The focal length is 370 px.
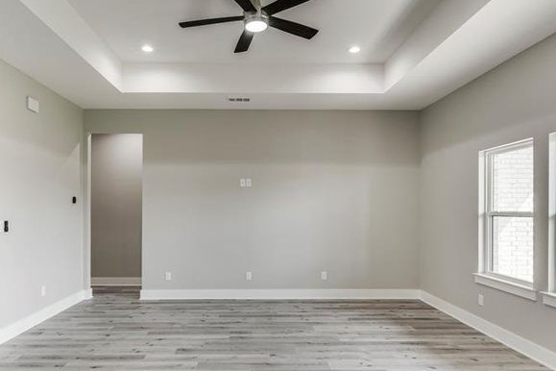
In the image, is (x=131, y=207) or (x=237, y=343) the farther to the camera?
(x=131, y=207)

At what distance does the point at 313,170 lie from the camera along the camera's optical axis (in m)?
5.59

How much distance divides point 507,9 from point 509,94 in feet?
4.03

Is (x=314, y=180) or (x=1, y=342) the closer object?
(x=1, y=342)

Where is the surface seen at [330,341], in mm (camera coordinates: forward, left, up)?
(3648, -520, -1574)

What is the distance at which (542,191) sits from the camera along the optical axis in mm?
3407

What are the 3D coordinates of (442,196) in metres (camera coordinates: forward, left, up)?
(5.05, -2.16, -0.16)

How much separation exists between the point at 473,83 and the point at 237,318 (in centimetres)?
387

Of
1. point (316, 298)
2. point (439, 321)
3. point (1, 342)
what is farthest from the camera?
point (316, 298)

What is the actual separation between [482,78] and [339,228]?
2585 millimetres

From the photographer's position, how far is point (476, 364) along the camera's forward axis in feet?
10.4

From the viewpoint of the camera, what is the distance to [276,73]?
4735 millimetres

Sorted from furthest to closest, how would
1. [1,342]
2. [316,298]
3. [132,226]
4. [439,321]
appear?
1. [132,226]
2. [316,298]
3. [439,321]
4. [1,342]

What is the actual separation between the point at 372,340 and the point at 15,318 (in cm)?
372

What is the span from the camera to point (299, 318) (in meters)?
4.41

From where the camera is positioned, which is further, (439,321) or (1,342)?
(439,321)

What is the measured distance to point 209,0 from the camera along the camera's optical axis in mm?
3254

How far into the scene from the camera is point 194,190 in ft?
17.8

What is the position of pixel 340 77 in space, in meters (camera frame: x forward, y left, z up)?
(4.80, -0.77, 1.35)

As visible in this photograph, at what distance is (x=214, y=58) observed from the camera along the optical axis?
4.51 metres

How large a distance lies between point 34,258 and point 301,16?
3.86 m

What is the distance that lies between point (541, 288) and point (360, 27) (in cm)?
293

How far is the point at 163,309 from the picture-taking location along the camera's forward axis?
15.4 feet
